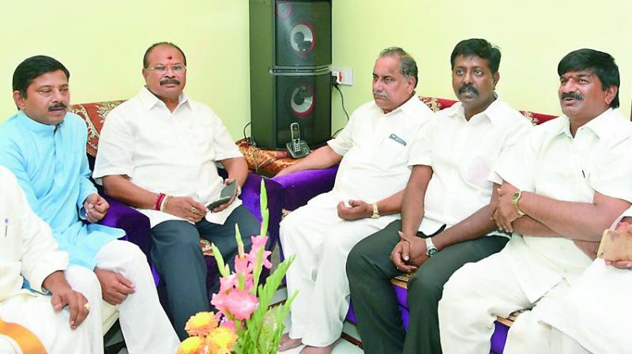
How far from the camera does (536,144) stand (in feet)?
6.97

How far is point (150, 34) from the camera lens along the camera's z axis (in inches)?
128

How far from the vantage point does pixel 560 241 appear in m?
1.97

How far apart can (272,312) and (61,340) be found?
0.83 meters

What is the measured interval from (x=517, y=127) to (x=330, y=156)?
1027mm

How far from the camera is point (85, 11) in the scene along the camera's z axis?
3.00m

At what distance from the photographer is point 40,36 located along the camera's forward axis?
288 centimetres

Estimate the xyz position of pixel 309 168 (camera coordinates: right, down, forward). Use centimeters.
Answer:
(-3, -4, 303)

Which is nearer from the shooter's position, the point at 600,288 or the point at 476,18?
the point at 600,288

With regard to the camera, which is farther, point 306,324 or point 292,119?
point 292,119

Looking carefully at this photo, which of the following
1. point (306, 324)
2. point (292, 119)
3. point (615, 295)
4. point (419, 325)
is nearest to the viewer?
point (615, 295)

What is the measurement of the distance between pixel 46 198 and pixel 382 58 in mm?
1508

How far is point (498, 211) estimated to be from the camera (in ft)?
6.93

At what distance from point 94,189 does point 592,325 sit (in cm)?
187

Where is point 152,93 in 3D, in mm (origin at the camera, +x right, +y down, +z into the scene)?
(-742, -379, 2729)

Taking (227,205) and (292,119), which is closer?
(227,205)

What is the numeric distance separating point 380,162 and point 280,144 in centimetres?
91

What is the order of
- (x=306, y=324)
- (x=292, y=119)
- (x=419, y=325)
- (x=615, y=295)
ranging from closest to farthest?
1. (x=615, y=295)
2. (x=419, y=325)
3. (x=306, y=324)
4. (x=292, y=119)

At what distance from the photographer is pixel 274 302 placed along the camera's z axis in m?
2.81

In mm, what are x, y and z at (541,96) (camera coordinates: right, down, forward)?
(1035, -371, 2752)

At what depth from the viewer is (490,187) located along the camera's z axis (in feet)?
7.57

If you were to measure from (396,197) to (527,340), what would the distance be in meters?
0.90

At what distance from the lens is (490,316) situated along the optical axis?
76.5 inches
